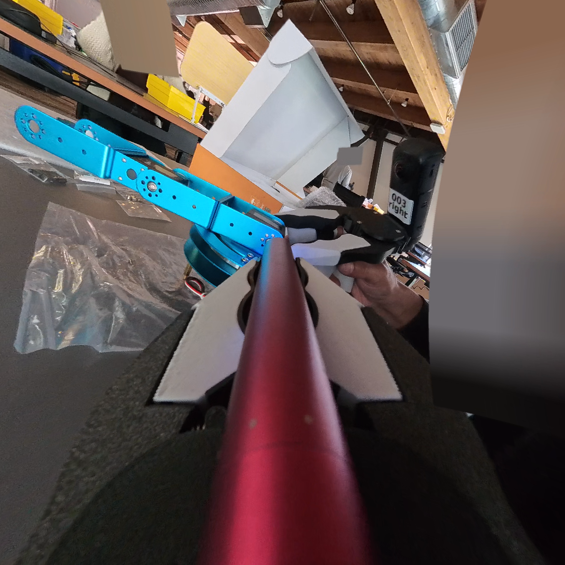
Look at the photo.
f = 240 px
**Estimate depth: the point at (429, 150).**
I'd say 21.1cm.

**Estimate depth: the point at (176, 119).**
I'd say 108.4cm.

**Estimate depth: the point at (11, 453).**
I'd say 10.1cm.

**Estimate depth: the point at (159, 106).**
I'd say 105.0cm.

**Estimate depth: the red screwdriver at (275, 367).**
I'd say 5.7cm.

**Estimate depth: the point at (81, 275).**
I'd say 19.2cm.

